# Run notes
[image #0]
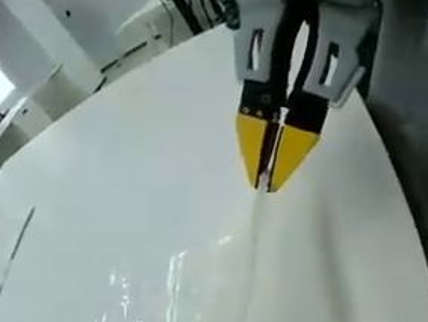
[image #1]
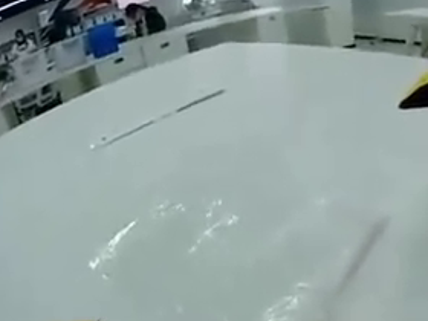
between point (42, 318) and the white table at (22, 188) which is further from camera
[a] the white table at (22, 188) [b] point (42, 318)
a
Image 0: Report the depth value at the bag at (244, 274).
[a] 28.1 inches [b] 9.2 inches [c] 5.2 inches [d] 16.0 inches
b
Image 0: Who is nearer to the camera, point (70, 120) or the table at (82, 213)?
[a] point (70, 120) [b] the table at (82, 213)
b
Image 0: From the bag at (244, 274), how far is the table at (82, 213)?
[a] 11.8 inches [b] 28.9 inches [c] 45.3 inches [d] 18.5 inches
a
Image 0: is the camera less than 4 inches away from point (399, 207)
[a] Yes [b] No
b
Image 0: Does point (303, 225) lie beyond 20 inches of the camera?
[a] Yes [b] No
b
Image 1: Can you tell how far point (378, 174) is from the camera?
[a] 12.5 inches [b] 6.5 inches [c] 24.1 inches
a
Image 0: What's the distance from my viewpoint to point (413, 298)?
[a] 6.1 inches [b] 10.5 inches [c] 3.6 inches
a
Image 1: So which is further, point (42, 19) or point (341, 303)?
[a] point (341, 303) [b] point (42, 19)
b
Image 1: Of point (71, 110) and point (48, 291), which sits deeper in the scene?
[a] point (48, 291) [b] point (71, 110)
b
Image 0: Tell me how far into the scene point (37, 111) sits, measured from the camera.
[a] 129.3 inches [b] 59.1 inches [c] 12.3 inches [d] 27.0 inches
a
